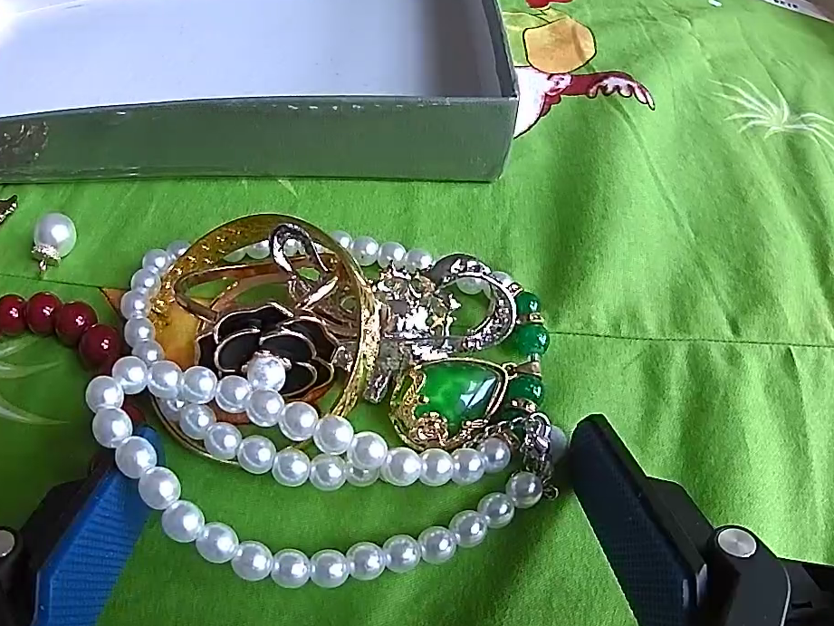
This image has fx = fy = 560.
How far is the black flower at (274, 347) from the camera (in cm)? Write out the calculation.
Physical span: about 2.6 cm
Edges: (214, 326), (334, 369)
Span in the image = sqrt((334 - 214)^2 + (369 - 326)^2) = 127 px
Depth = focal length * physical span / span in the image = 560 * 2.6 / 127 = 11.5 cm
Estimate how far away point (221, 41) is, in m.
0.22
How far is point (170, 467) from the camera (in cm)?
11.6
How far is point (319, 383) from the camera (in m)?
0.11
